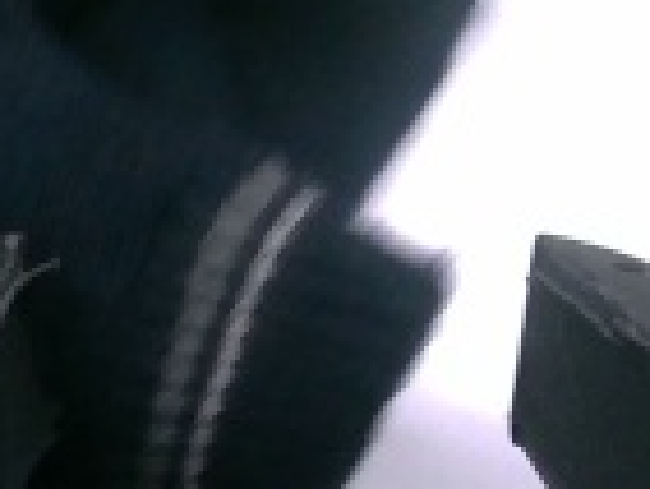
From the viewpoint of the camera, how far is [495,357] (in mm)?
168

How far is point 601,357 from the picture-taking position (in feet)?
0.284

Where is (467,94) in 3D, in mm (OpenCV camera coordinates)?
(29, -31, 216)

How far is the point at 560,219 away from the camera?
191 millimetres

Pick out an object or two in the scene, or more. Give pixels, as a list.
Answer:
- striped cuff [232, 339]

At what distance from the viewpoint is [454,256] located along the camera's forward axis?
0.182m

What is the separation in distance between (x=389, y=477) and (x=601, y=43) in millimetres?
122

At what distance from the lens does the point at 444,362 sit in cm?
16.7

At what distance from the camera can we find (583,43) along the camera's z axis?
0.230 m

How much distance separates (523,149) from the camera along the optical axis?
0.671 ft

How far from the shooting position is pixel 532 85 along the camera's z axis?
8.63 inches

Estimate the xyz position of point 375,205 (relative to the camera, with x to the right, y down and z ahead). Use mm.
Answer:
(9, -7, 193)
